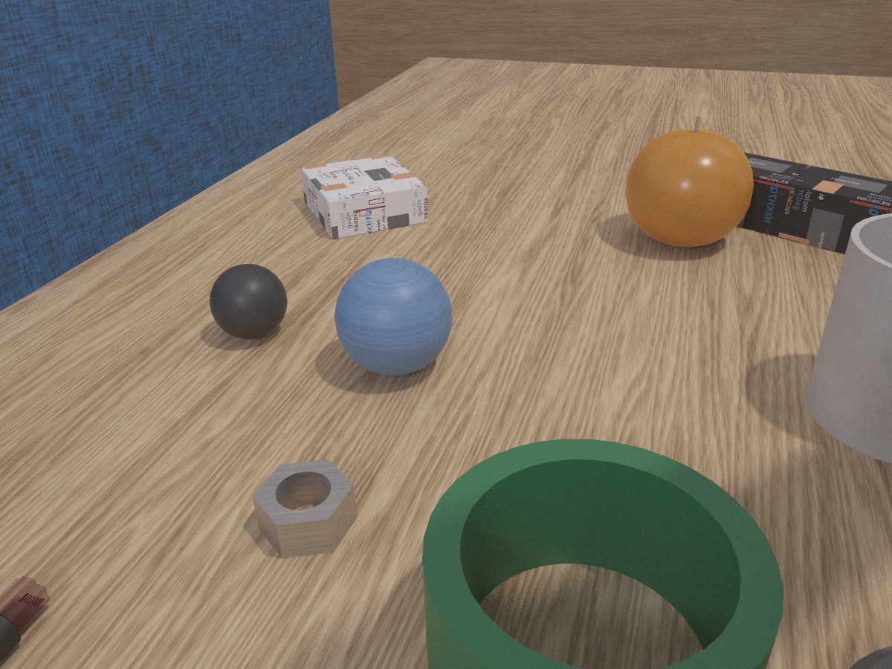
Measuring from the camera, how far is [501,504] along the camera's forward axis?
23.9 cm

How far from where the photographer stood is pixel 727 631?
185mm

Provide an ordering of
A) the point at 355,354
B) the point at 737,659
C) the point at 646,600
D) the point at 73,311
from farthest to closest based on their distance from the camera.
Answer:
the point at 73,311
the point at 355,354
the point at 646,600
the point at 737,659

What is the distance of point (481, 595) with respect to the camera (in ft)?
0.821

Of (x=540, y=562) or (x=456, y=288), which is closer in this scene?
(x=540, y=562)

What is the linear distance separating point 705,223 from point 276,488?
1.011 feet

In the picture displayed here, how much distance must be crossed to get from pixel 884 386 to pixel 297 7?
0.902 m

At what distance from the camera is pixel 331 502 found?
270 millimetres

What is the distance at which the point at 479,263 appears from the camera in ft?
1.561

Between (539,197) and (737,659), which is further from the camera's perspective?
(539,197)

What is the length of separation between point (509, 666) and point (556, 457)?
0.078 meters

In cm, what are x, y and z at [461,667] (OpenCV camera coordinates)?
(0.4, 8.3, 18.7)

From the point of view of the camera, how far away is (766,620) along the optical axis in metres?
0.187

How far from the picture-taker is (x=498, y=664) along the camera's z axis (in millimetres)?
178

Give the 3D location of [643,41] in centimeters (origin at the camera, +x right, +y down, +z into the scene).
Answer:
(61.1, -90.5, 231.7)

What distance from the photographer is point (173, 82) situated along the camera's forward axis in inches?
30.47

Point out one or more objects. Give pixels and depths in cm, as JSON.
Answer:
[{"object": "ball", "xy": [393, 317], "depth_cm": 33.4}, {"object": "box", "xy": [364, 195], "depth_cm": 50.6}]
